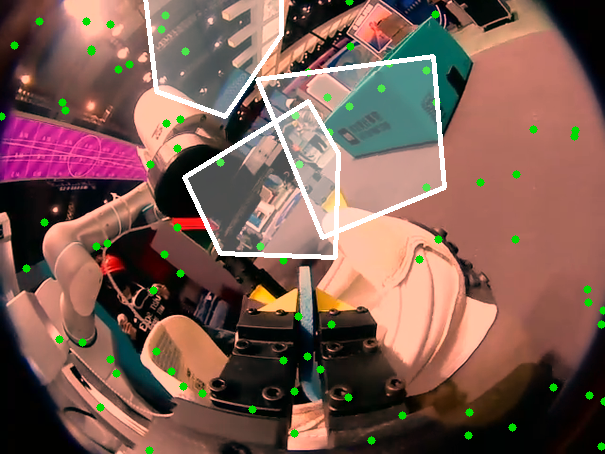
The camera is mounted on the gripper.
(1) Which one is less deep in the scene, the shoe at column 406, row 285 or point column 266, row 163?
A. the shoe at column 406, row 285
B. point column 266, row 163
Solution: A.
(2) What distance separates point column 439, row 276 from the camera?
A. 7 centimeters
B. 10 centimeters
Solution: A.
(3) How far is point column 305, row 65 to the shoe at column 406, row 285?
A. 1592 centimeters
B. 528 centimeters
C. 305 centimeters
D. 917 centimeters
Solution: D.
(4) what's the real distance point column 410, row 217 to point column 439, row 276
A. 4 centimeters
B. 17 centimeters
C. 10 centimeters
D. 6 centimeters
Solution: B.
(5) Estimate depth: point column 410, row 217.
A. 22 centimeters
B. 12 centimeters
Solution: A.
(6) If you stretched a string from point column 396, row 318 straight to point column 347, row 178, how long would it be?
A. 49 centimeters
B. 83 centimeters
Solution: A.
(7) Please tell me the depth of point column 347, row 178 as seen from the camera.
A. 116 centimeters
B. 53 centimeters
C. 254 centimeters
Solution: B.
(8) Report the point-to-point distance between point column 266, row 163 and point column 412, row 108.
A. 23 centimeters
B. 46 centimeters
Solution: A.
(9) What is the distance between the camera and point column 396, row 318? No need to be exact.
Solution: 7 centimeters
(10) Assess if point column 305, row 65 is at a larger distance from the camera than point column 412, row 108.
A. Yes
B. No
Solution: A.
